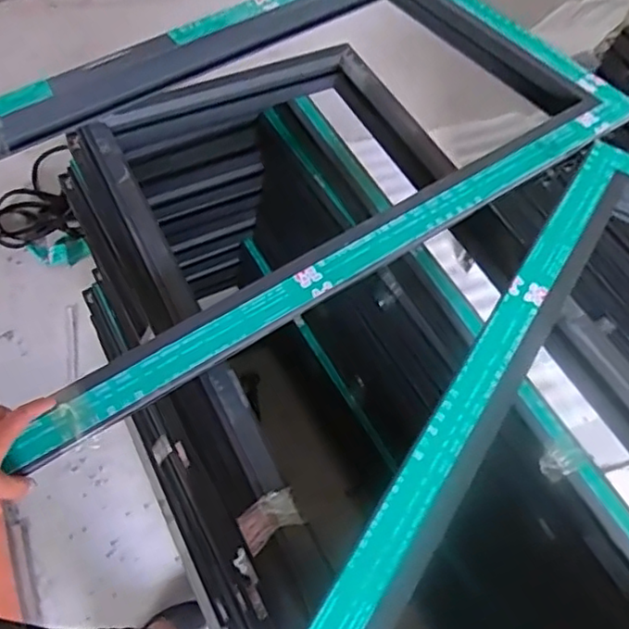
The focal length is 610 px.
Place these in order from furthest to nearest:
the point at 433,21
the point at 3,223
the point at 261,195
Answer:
the point at 3,223 → the point at 261,195 → the point at 433,21

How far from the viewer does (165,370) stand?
701 mm

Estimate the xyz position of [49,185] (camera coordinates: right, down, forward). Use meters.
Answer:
(-0.881, -0.430, 1.925)

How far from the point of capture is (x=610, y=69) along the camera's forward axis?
8.149ft

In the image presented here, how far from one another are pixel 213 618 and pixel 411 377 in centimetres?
65.9

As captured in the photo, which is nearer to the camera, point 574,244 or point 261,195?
point 574,244

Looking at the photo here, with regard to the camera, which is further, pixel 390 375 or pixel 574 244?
pixel 390 375

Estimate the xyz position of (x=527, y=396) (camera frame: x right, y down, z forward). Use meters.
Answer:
(0.284, 0.113, 0.905)

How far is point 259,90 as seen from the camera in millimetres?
1158

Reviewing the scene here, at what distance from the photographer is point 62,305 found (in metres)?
1.667

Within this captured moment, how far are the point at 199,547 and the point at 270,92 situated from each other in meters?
0.911

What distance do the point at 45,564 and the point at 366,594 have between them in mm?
1043

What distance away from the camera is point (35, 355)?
1.600m

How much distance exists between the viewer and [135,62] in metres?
1.016

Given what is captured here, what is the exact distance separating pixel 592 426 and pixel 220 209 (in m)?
1.137

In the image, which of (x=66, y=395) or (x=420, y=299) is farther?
(x=420, y=299)

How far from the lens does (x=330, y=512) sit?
4.785 ft

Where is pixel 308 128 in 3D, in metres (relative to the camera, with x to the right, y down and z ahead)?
(-0.021, -0.383, 1.293)

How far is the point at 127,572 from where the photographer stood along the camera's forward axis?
1.358 meters

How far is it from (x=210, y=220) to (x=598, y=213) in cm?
81.6

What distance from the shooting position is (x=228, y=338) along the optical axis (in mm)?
737

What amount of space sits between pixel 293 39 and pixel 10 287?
1081 mm

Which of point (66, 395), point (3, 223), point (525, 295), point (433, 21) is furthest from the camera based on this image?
point (3, 223)
